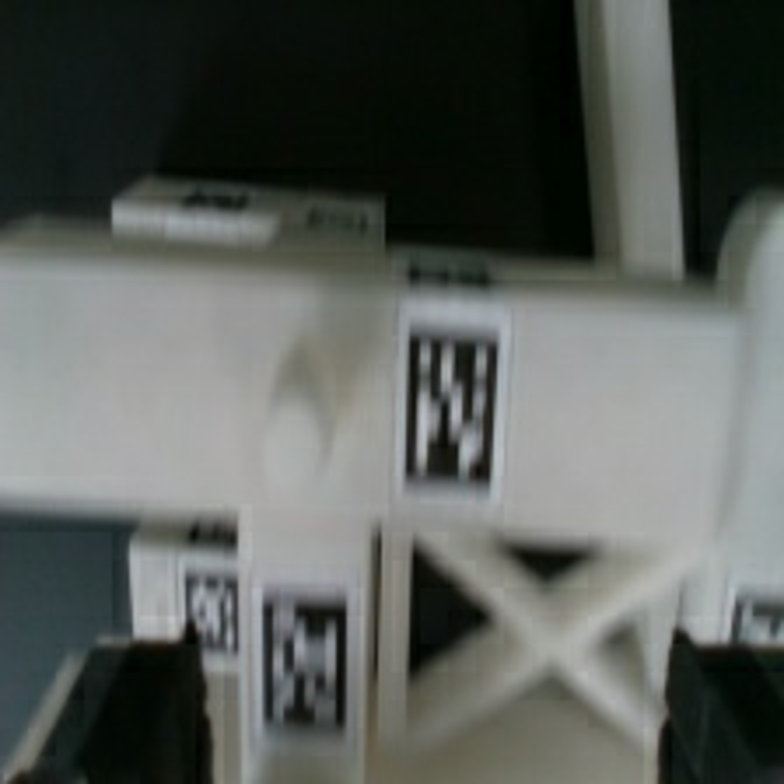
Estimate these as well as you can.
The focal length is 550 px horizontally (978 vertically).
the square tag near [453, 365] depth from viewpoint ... 0.12 meters.
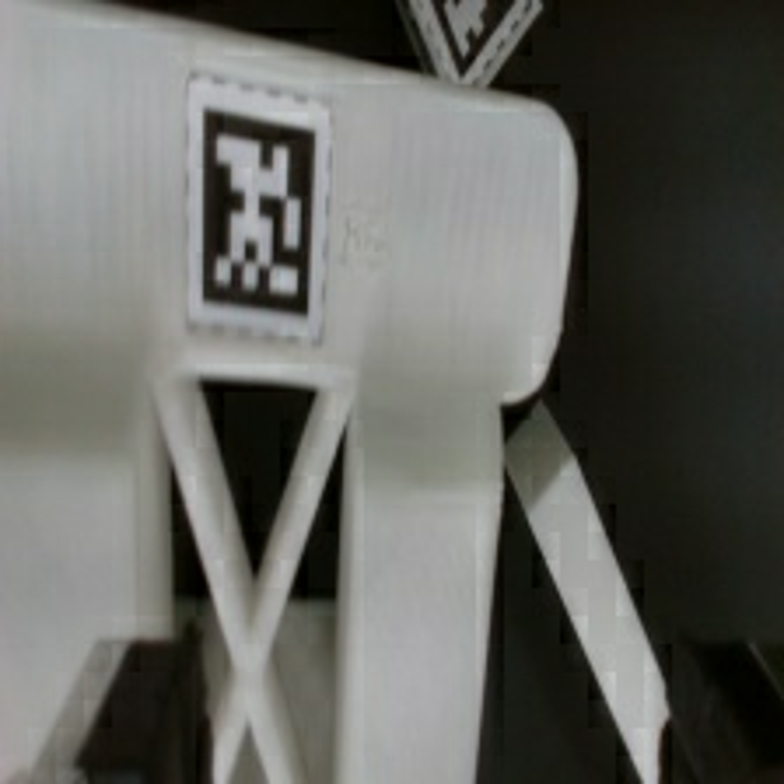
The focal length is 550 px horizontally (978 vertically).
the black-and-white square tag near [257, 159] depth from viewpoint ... 0.10 meters.
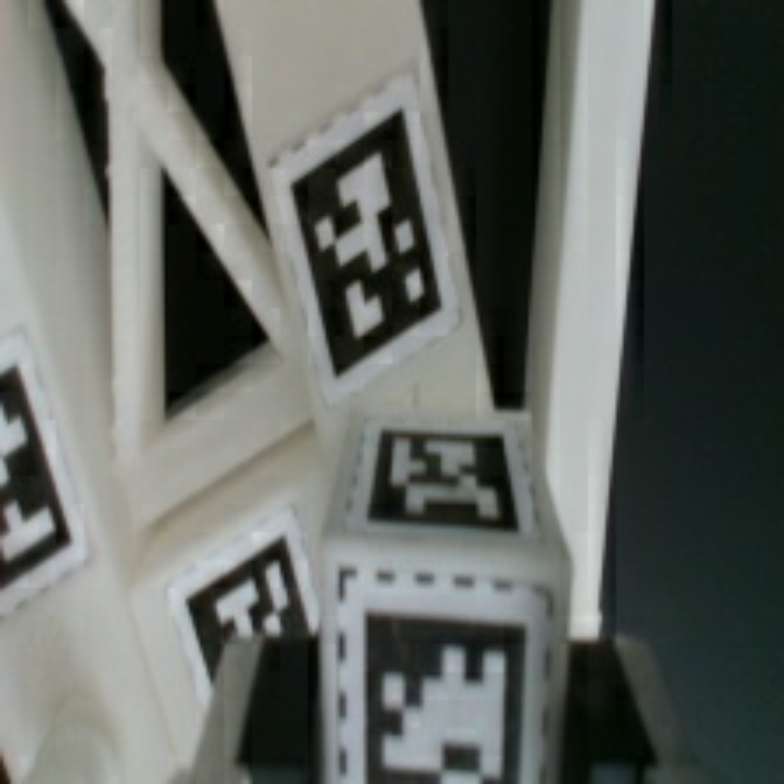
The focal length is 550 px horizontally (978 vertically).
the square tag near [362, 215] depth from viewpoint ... 0.10 meters.
